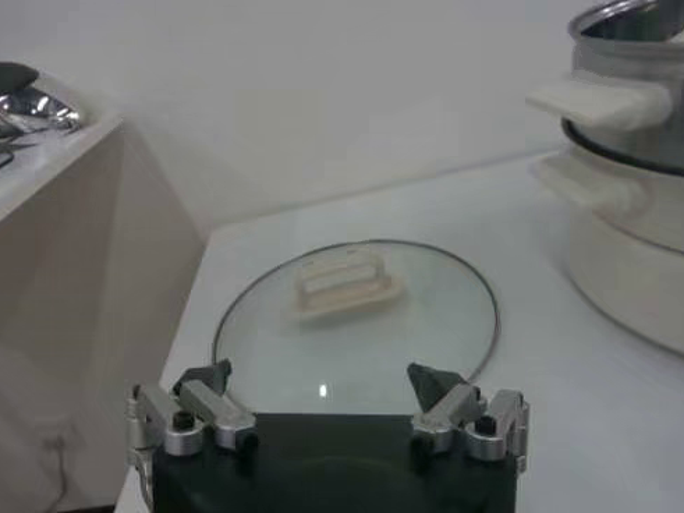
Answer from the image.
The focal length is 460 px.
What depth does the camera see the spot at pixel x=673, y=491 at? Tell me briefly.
The distance between the lens and the spot at pixel x=673, y=491 is 28.5 centimeters.
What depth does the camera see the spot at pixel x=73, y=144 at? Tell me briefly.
The distance between the lens and the spot at pixel x=73, y=144 is 50.6 centimeters.
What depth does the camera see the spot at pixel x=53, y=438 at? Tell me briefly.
The distance between the lens and the spot at pixel x=53, y=438 is 95.2 centimeters.
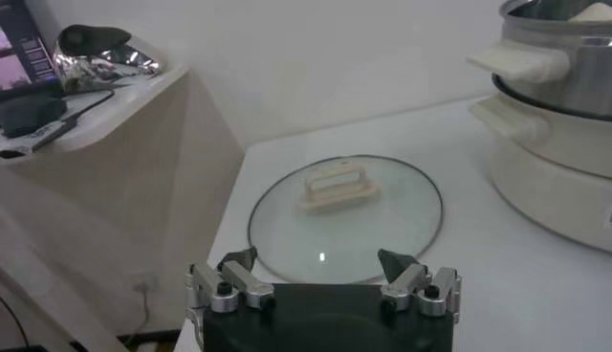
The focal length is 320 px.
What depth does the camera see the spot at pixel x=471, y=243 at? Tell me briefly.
The distance between the lens and the spot at pixel x=471, y=243 is 36.6 centimeters.
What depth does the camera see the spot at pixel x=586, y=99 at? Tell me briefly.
The distance between the lens and the spot at pixel x=586, y=99 is 25.7 centimeters.
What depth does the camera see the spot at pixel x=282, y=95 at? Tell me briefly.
The distance between the lens and the spot at pixel x=282, y=95 is 68.1 centimeters.
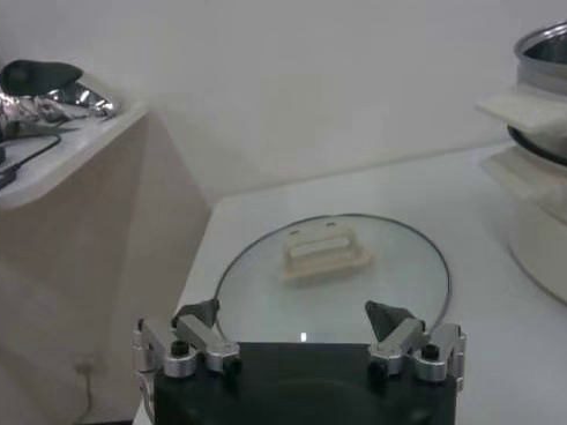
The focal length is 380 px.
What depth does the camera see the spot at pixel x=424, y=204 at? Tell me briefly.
The distance between the lens and the spot at pixel x=424, y=204 is 55.8 centimeters.
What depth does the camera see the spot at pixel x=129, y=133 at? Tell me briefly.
The distance between the lens and the spot at pixel x=129, y=133 is 69.8 centimeters.
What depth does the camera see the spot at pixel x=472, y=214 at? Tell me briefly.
The distance between the lens and the spot at pixel x=472, y=214 is 51.3 centimeters.
